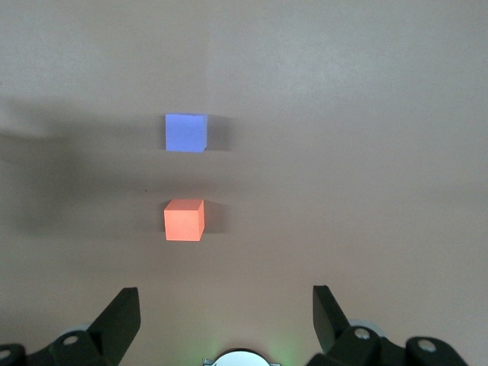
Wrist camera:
Q1. Relative to my fingertips, how far to the side is the purple block at (186, 133)? [cm] A rough figure will do. Just the number. Positive means left.
A1. 8

Q2. Tell me whether the jaws would still fall short of the orange block at (183, 220) once pushed 20 centimetres along their axis.
A2. yes

Q3. By how much, and which way, is the orange block at (183, 220) off to the side of the gripper? [cm] A rough figure will do. Just the number. Use signs: + is left.
A3. 10

Q4. Given the gripper's current pointing direction, how far ahead of the fingertips is the purple block at (186, 133)? [cm] A rough figure will do. Just the number.
A4. 33

